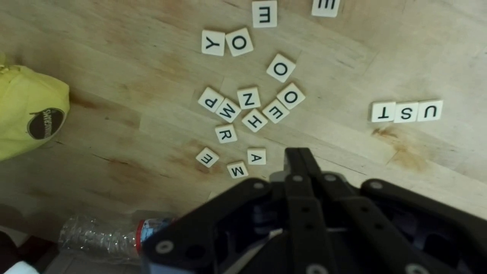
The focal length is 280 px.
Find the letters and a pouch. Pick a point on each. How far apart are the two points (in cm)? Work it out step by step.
Letters: at (255, 120), depth ≈ 26.4 cm
Pouch: at (32, 109), depth ≈ 23.5 cm
Difference across the image ≈ 18.8 cm
Depth difference = 26.4 - 23.5 = 2.9 cm
Total distance = √(difference across the image² + depth difference²) = √(18.8² + 2.9²) = 19.0 cm
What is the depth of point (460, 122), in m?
0.248
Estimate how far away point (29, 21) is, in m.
0.241
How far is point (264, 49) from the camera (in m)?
0.232
